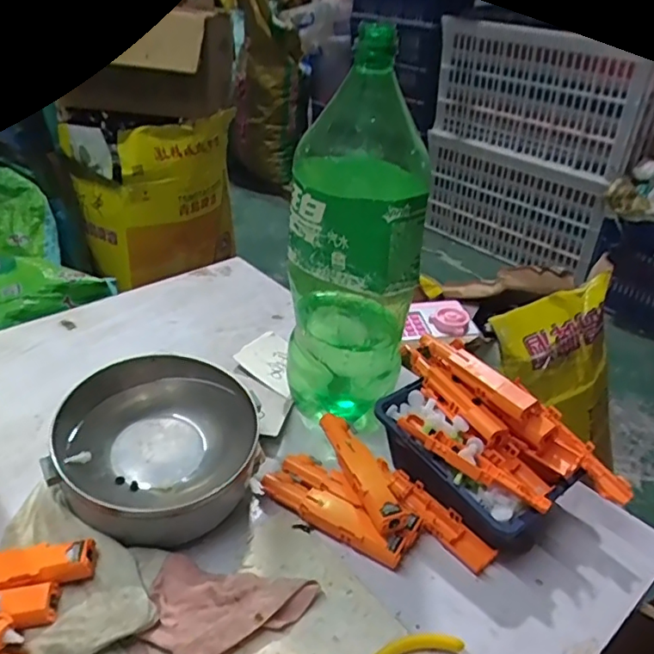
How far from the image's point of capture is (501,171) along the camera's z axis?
181.5 cm

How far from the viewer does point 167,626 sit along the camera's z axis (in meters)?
0.361

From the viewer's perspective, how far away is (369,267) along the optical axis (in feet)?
1.407

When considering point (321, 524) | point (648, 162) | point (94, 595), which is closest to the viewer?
point (94, 595)

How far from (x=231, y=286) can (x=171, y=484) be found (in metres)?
0.339

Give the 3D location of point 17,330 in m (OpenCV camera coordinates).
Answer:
(-0.330, 0.003, 0.623)

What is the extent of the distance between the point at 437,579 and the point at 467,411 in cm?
12.4

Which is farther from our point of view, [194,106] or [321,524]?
[194,106]

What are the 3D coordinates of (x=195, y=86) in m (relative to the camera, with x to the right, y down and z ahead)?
(-0.223, -0.408, 0.990)

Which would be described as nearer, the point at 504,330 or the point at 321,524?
the point at 321,524

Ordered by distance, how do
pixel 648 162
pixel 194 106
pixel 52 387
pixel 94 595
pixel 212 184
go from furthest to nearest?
pixel 648 162 > pixel 212 184 > pixel 194 106 > pixel 52 387 > pixel 94 595

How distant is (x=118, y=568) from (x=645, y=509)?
126.7 centimetres

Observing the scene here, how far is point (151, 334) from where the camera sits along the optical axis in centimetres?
63.6

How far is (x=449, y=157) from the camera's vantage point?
1956 mm

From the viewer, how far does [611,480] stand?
0.432 m

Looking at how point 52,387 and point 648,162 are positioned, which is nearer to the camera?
point 52,387

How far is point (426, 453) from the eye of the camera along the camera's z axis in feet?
1.429

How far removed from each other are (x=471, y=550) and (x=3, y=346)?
49.5cm

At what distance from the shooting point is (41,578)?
1.183ft

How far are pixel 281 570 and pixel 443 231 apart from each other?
1.862 metres

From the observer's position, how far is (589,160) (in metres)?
1.568

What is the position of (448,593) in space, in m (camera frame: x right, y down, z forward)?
(0.084, 0.183, 0.402)

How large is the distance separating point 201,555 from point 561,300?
447mm
